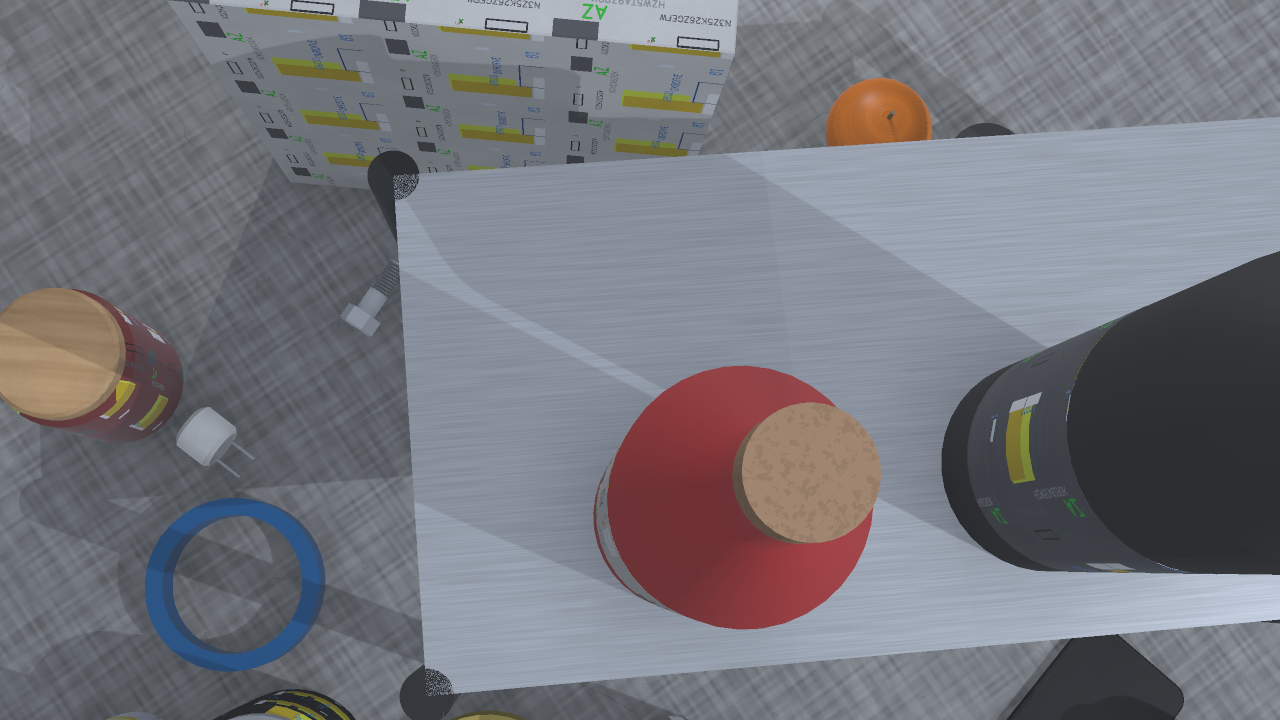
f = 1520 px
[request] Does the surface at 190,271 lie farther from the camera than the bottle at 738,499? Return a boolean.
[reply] true
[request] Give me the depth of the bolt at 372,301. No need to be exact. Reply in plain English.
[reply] Somewhere near 34 inches.
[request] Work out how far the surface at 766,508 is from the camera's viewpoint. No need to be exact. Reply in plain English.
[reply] Looks like 13 inches.
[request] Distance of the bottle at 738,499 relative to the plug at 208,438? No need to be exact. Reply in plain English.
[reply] Roughly 22 inches in a straight line.
